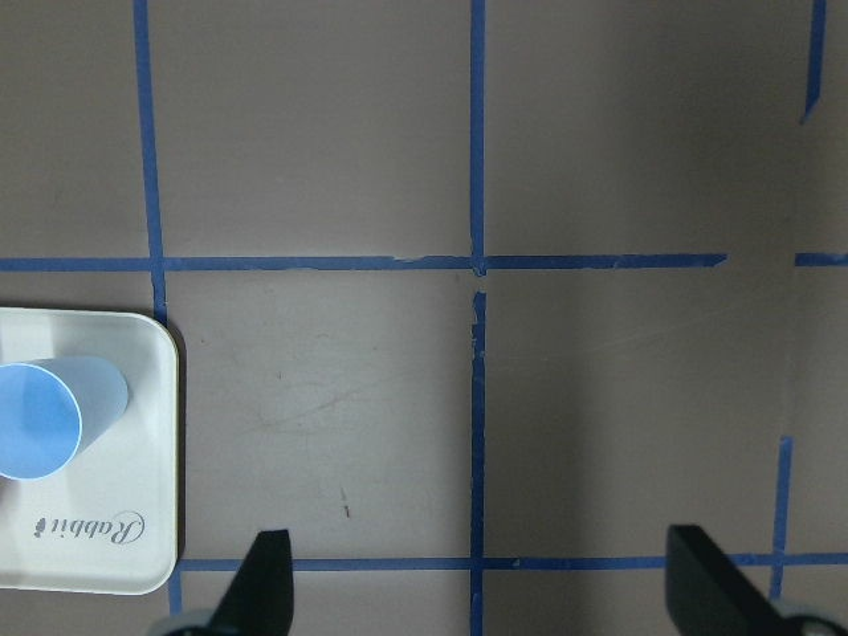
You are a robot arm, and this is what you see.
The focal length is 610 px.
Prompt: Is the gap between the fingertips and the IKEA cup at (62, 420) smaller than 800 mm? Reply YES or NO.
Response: YES.

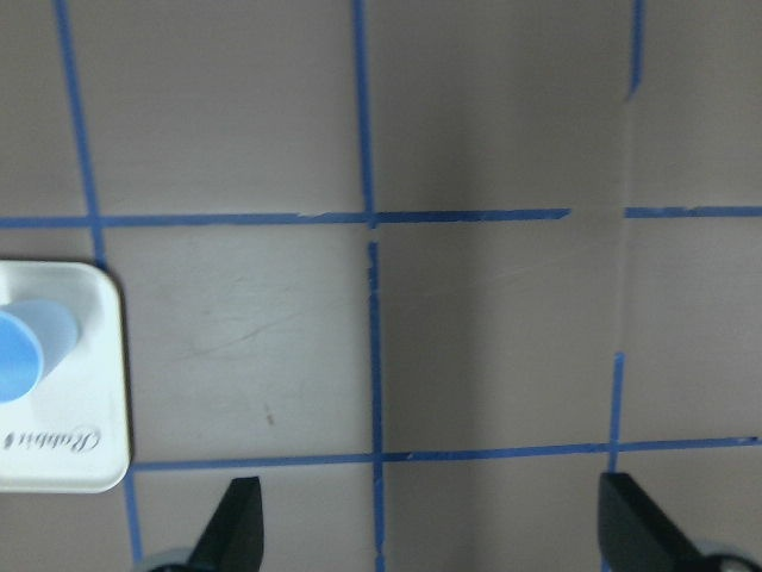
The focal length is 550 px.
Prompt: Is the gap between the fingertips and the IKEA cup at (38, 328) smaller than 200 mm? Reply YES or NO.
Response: NO.

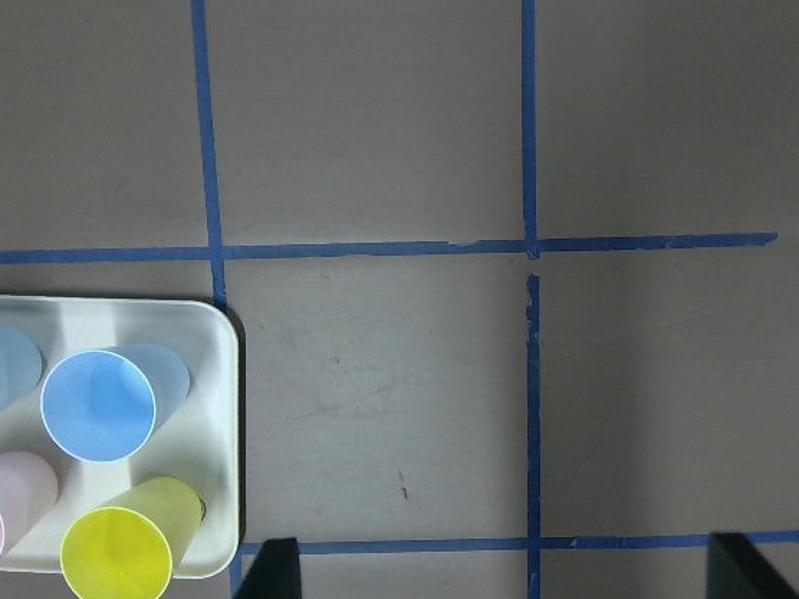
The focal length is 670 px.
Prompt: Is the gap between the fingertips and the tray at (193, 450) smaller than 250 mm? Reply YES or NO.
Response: NO.

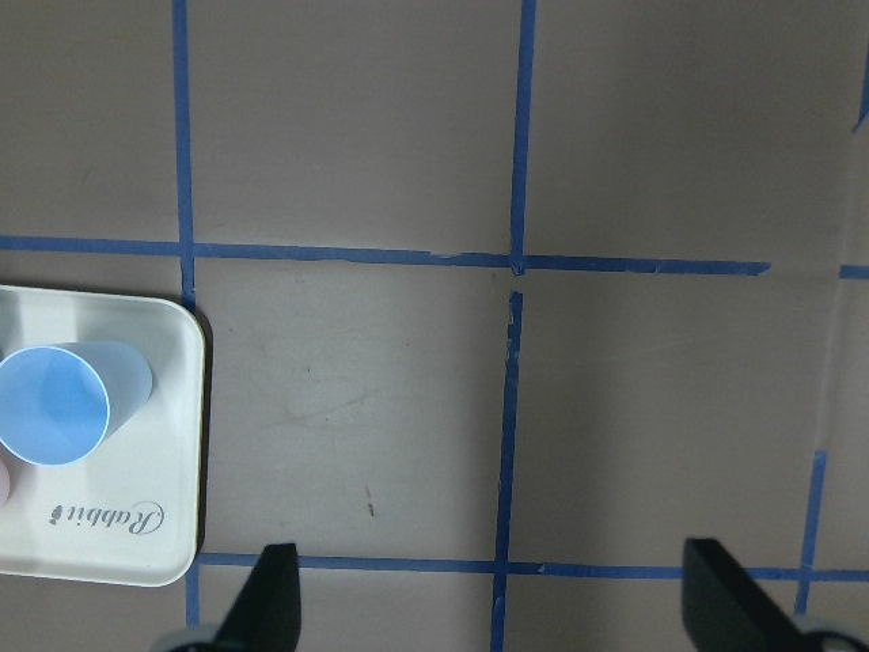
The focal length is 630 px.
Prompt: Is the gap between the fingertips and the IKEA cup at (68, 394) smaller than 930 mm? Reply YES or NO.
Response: YES.

